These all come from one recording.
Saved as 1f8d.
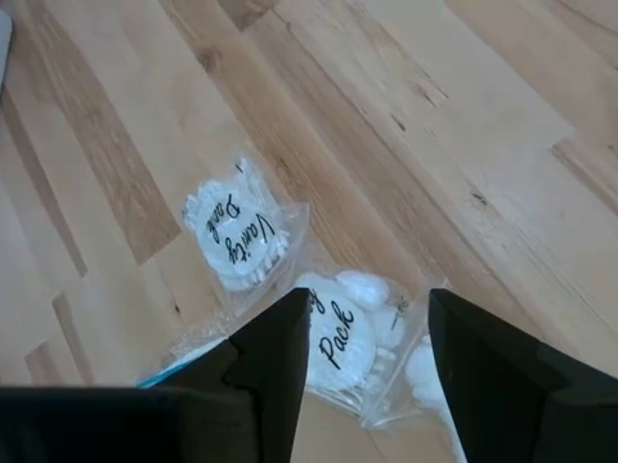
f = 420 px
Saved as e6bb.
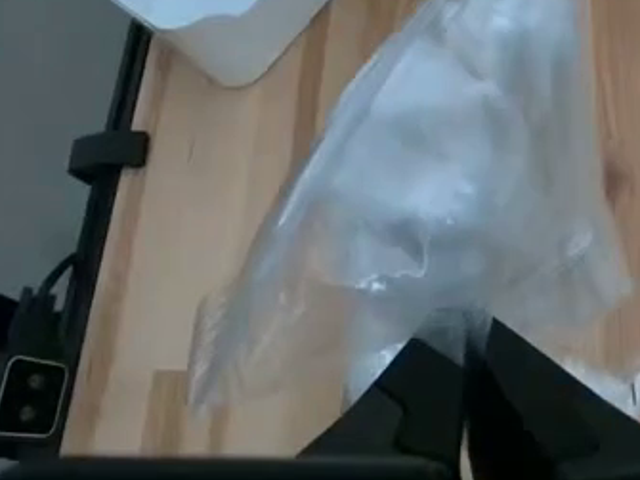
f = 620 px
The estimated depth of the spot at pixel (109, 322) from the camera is 416mm.
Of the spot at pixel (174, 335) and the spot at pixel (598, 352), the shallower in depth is the spot at pixel (598, 352).
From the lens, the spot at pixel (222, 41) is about 395mm away.
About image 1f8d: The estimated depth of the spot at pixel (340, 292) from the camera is 255mm.
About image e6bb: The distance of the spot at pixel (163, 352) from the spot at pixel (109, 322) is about 46mm.
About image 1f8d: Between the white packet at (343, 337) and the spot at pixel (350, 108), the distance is 167mm.
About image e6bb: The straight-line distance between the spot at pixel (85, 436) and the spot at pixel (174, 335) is 79mm.
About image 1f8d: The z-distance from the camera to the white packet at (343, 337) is 249mm.
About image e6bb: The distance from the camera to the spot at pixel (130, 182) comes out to 447mm.
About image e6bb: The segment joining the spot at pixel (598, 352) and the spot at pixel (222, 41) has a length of 290mm.
